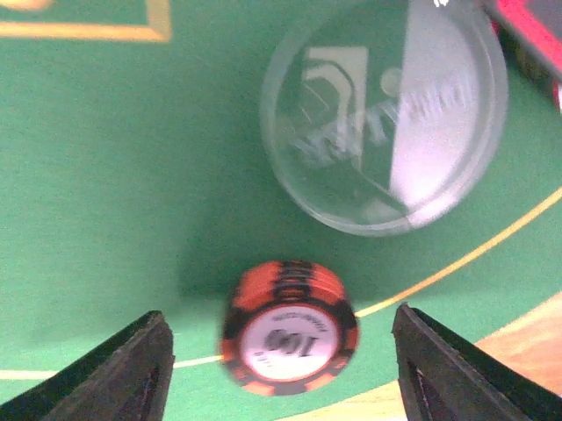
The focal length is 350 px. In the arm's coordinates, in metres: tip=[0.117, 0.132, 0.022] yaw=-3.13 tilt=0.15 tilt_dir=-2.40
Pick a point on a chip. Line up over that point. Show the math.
Chip: at (290, 339)
Going straight down, the gripper lands at: (284, 329)
Error right in the image ≈ 0.002 m
Error up in the image ≈ -0.002 m
Image right, in the arm's axes = (cos(yaw), sin(yaw)) = (cos(-3.13), sin(-3.13)) = (-1.000, -0.012)
Image up, in the arm's axes = (-sin(yaw), cos(yaw)) = (0.012, -1.000)
Move = error right × image right + error up × image up = 0.002 × (-1.000, -0.012) + (-0.002) × (0.012, -1.000) = (-0.002, 0.002) m
Target = tip + move = (0.117, 0.132) + (-0.002, 0.002) = (0.115, 0.134) m
Length of the move = √((-0.002)² + 0.002²) = 0.003 m
Lined up before moving (within 0.02 m)? 0.003 < 0.02, so yes
